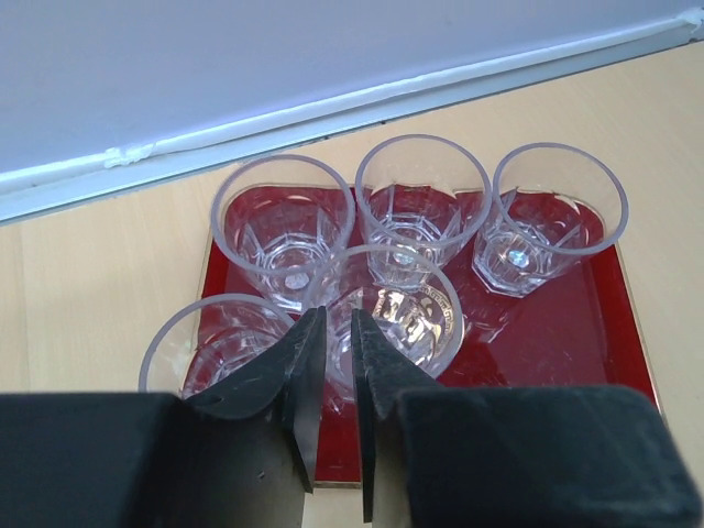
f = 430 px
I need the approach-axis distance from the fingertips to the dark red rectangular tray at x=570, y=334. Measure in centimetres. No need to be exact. around 4 centimetres
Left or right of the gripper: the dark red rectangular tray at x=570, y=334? right
